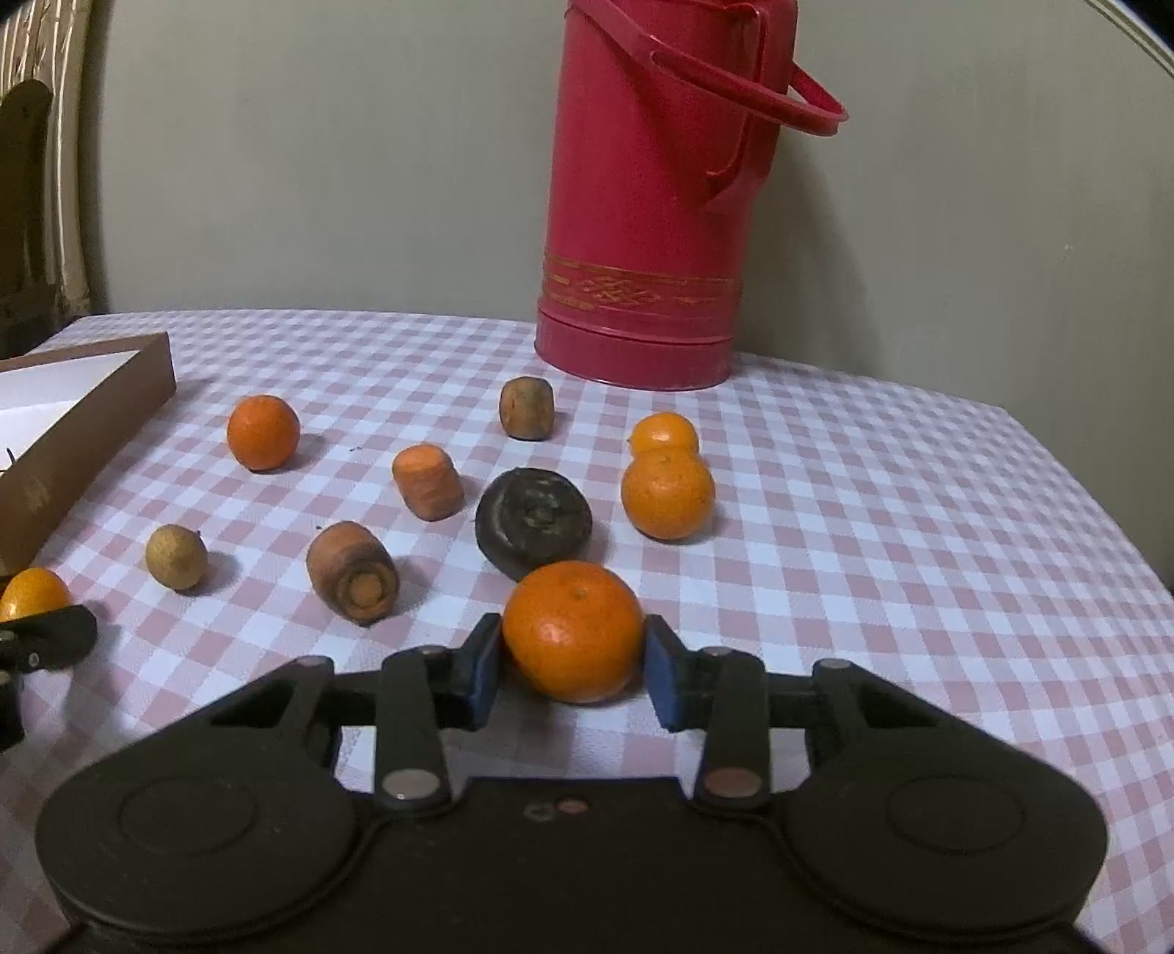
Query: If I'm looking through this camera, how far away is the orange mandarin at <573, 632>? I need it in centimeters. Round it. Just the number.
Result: 12
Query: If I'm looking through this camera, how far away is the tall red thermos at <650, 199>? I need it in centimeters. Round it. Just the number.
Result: 30
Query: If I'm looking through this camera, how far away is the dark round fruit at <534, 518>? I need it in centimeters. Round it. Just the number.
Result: 19
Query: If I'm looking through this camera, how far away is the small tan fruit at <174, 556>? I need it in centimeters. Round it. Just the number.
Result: 16
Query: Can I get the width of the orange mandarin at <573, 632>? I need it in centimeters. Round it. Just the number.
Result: 4
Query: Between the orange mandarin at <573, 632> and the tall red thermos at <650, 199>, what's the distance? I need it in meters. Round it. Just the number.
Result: 0.28
